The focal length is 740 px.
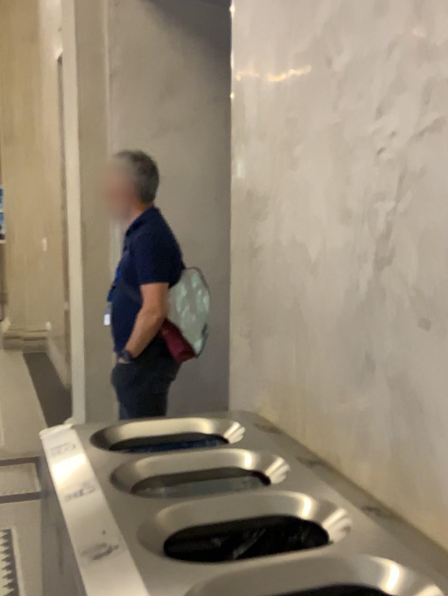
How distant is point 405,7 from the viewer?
50.2 inches

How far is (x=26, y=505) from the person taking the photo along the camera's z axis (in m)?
3.86

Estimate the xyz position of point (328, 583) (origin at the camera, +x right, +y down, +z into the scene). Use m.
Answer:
(0.16, 0.44, 1.13)

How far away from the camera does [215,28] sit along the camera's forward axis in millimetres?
3838

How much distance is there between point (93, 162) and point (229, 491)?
2782 millimetres

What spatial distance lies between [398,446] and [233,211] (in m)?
0.98

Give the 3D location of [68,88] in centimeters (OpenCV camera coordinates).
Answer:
(-82, -110, 396)

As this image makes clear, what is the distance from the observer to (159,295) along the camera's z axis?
295 cm

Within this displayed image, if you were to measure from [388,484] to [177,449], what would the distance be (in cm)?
58

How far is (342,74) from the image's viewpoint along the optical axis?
150 cm

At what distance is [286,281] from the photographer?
1810 millimetres

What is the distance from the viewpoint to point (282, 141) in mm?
1810

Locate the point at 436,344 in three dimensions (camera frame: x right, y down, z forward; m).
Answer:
(0.35, 0.08, 1.22)

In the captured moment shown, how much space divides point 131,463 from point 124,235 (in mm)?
1506

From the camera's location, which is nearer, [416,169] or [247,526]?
[416,169]

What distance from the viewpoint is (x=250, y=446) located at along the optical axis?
72.1 inches

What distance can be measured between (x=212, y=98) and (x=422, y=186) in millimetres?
2830

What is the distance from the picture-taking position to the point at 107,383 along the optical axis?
4.11m

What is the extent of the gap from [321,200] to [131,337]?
1544 mm
